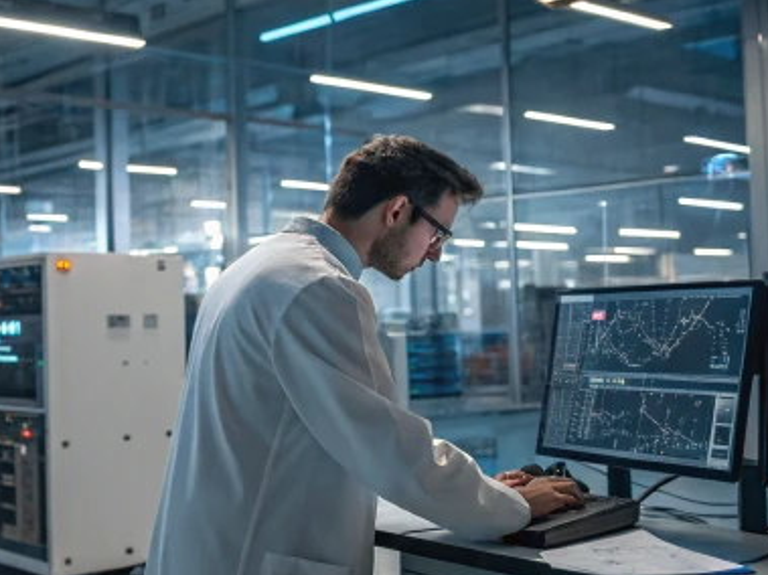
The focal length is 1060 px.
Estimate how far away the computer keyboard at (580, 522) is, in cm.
192.7
